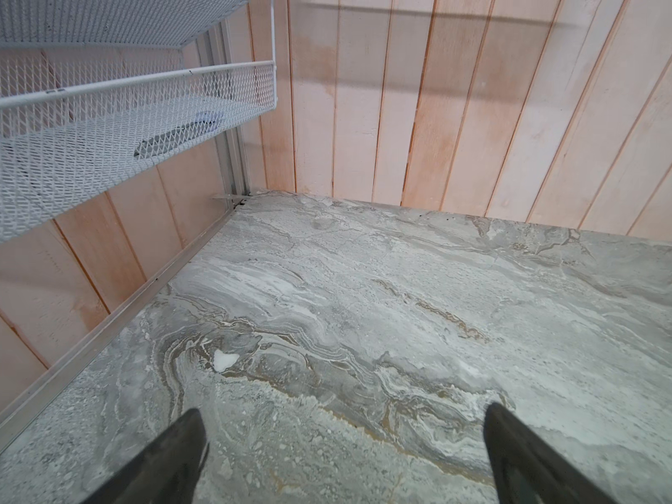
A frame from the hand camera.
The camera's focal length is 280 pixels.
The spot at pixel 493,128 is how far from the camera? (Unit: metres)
0.401 m
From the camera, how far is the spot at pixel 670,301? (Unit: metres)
0.298 m
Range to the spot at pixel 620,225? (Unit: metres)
0.423 m
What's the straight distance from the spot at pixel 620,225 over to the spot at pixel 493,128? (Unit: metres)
0.248 m
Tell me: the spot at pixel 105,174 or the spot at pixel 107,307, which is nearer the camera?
The spot at pixel 105,174
